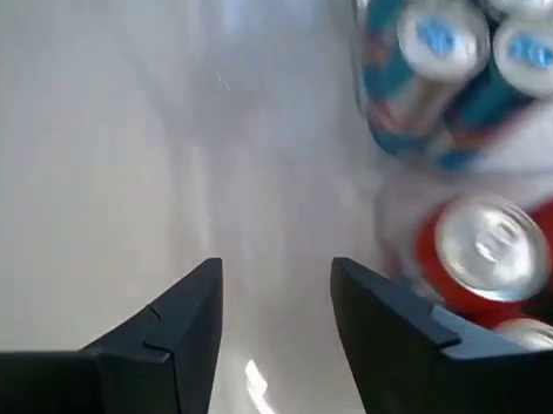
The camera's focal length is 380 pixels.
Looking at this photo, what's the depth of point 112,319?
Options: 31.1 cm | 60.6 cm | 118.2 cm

31.1 cm

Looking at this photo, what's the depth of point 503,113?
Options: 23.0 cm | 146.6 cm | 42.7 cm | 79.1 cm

23.0 cm

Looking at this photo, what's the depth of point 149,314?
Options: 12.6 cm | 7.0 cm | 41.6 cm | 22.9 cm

7.0 cm

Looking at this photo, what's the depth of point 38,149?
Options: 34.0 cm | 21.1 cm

34.0 cm

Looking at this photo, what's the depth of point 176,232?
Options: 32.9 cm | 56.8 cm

32.9 cm

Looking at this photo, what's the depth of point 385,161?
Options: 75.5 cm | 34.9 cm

34.9 cm

